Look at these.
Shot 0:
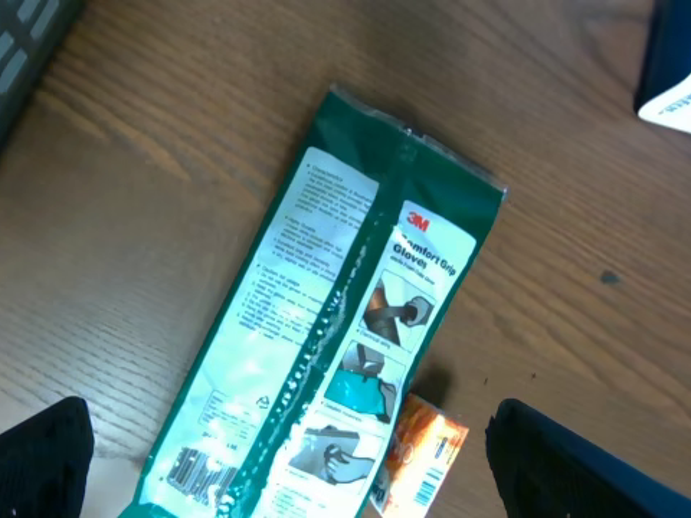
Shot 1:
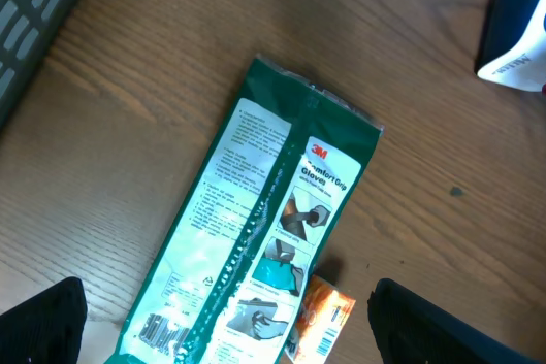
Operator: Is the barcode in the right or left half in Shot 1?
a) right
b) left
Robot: b)
